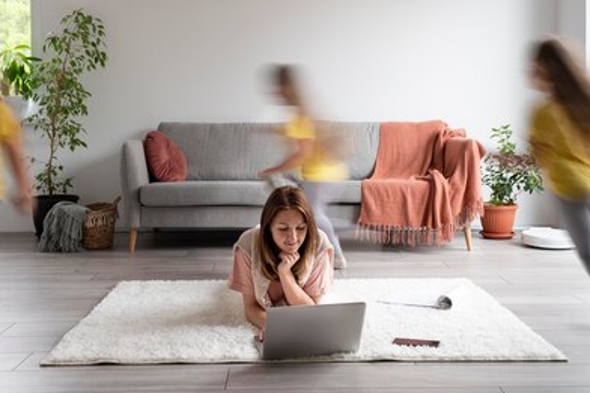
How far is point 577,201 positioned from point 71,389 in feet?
5.70

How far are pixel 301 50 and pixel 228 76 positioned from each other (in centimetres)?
57

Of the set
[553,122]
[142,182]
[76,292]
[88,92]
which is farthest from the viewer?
[88,92]

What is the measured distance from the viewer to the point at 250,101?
5.31 m

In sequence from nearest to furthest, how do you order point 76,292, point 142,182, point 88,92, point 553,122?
point 553,122 < point 76,292 < point 142,182 < point 88,92

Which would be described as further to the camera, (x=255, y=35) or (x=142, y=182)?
(x=255, y=35)

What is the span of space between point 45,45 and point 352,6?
86.9 inches

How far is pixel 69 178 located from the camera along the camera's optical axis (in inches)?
207

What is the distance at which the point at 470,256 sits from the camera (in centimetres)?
427

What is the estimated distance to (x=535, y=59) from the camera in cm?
258

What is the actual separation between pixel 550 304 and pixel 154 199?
2.34 m

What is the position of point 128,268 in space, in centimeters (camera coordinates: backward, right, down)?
(-390, -88, 38)

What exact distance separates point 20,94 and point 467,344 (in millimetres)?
3826

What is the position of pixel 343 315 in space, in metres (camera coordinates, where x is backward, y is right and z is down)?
(-2.21, 0.14, 0.35)

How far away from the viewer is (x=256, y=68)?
531 centimetres

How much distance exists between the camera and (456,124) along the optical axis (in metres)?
5.38

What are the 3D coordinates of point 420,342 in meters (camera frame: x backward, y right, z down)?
(-2.39, 0.40, 0.46)

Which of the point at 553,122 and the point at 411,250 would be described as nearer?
the point at 553,122

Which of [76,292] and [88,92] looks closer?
[76,292]

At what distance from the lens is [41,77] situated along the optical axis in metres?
5.02

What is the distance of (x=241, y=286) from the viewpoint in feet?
8.32

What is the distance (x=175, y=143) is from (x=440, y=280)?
2.27m

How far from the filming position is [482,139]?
17.6ft
